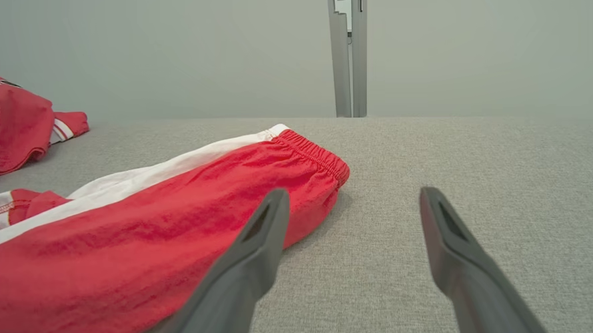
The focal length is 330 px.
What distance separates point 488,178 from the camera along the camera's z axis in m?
0.296

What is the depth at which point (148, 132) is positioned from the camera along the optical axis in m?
0.496

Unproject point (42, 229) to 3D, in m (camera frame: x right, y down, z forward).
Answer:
(-0.177, 0.045, 0.252)

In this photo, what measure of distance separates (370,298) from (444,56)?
2.002ft

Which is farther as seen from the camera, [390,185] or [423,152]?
[423,152]

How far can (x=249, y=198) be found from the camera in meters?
0.243

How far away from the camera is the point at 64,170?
16.17 inches

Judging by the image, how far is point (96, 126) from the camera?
0.558 m

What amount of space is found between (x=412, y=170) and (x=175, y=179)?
0.217m

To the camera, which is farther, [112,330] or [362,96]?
[362,96]

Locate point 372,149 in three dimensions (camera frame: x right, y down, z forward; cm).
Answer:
(8.7, -1.9, 36.9)

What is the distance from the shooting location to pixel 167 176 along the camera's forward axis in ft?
0.919

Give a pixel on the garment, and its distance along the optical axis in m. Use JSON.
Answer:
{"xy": [116, 260], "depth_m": 0.224}

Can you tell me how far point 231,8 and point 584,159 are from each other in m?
0.675

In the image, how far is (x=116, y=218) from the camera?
246mm

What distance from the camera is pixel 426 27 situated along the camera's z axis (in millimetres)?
640

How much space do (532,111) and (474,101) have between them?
12.8cm

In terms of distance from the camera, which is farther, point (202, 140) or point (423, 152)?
point (202, 140)
